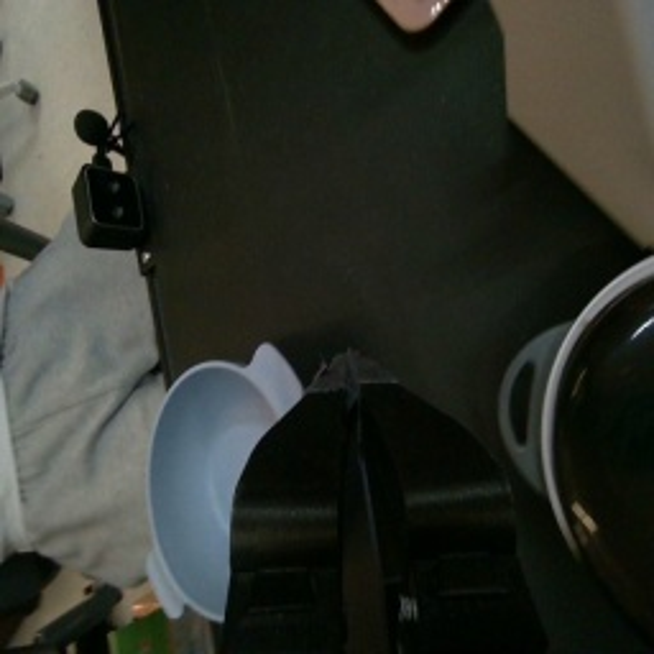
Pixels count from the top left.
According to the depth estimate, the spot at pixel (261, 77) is 0.35 metres from the camera.
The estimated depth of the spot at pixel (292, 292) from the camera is 0.31 metres.
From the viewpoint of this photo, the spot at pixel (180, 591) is 0.27 metres away.
